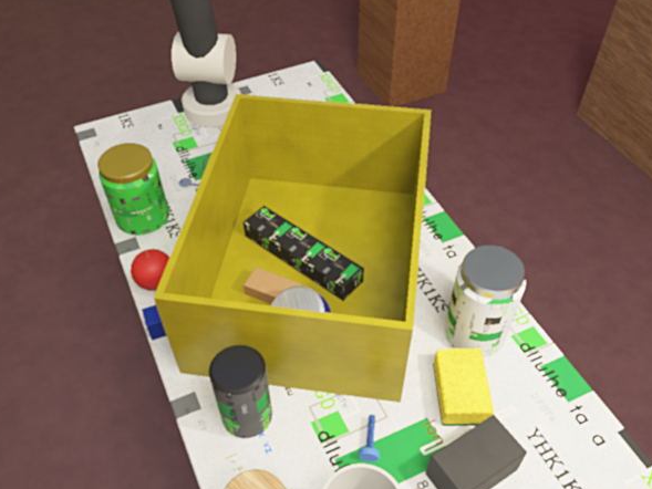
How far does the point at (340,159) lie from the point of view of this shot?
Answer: The camera is 106.6 cm from the point at (340,159).
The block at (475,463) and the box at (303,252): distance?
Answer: Approximately 39.2 cm.
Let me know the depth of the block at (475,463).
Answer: Close to 73.0 cm.
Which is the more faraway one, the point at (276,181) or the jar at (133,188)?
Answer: Probably the point at (276,181).
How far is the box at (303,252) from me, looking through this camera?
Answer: Looks like 96.8 cm.
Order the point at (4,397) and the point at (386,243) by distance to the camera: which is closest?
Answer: Going with the point at (386,243).
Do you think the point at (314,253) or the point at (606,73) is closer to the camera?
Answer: That would be the point at (314,253).
